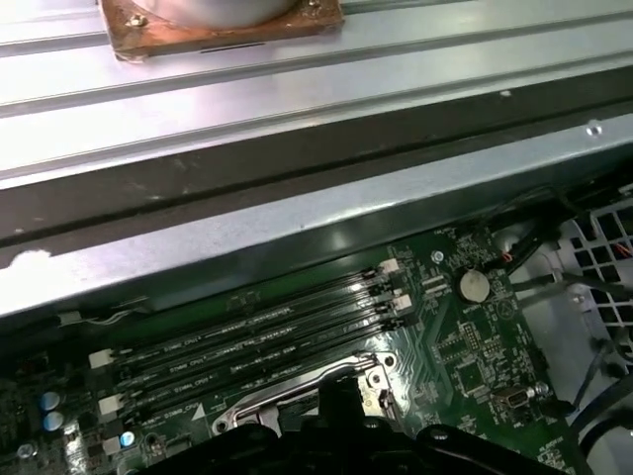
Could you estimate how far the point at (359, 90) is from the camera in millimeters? about 280 mm
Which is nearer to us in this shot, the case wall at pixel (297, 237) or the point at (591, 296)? the case wall at pixel (297, 237)
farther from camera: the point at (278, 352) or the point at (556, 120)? the point at (278, 352)
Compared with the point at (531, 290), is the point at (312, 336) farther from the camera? no
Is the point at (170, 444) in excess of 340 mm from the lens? no
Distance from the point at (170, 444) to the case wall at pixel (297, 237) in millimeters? about 166 mm
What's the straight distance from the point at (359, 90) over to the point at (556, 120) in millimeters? about 211 mm
